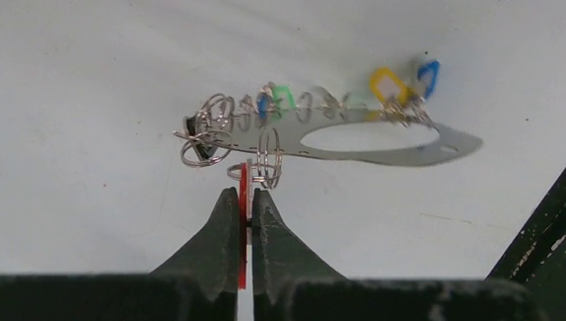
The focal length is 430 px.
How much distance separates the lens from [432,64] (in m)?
0.344

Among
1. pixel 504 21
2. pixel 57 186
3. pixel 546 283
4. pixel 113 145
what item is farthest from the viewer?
pixel 57 186

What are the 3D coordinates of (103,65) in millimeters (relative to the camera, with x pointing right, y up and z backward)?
(-190, 100, -431)

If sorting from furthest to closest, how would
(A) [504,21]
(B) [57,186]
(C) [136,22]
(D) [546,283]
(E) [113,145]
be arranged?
1. (B) [57,186]
2. (E) [113,145]
3. (C) [136,22]
4. (D) [546,283]
5. (A) [504,21]

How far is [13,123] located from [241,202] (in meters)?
0.487

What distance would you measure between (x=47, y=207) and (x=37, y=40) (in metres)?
0.203

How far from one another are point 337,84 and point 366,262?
0.549 feet

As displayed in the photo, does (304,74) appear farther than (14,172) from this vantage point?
No

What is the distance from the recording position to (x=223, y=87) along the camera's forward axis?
39.9cm

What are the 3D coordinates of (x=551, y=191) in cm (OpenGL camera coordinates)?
(21.0, -2.4, -34.7)

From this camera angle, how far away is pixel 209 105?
15.88 inches

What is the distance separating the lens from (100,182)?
473mm

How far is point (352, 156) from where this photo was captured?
0.383m

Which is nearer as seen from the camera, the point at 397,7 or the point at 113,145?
the point at 397,7

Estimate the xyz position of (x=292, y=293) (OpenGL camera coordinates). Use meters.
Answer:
(0.001, -0.011, -0.037)

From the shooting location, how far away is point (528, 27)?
32.0 cm

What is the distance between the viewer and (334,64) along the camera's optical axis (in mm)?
365

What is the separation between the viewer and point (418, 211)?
38.0cm

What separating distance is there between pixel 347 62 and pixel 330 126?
0.058 meters

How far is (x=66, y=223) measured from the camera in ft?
1.658

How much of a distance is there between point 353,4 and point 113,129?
0.279 meters

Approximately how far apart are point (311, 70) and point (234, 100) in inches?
3.11

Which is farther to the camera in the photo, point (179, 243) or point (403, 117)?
point (179, 243)
